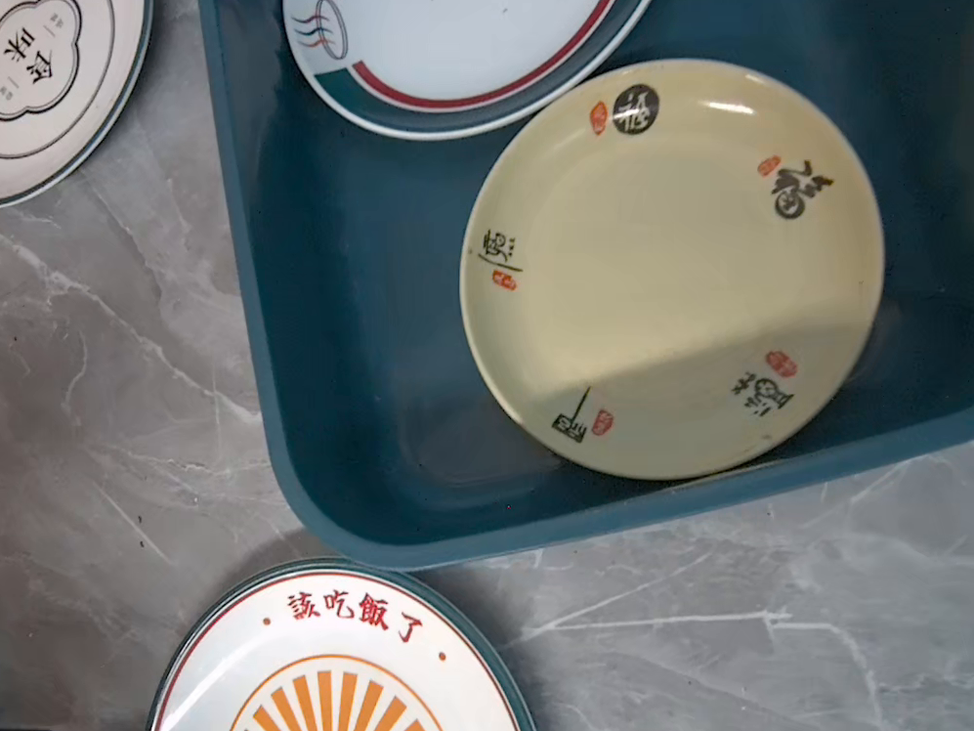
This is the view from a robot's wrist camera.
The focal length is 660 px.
Give me the width of the cream plate at (671, 262), please. Give it in millimetres. A rough figure will do.

153 mm

